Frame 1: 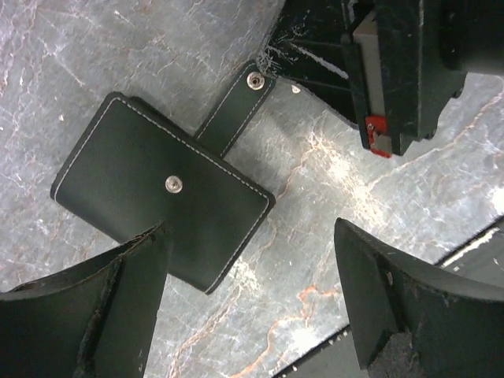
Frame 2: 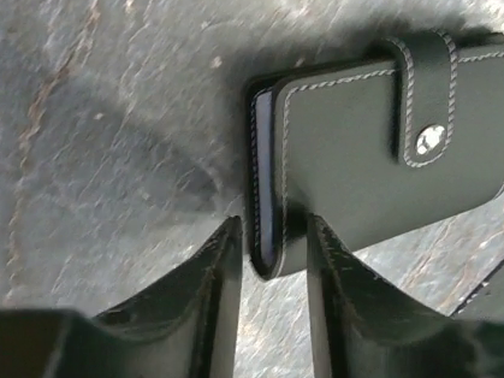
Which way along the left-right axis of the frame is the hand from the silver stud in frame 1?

Right.

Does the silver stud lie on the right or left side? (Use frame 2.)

Right.

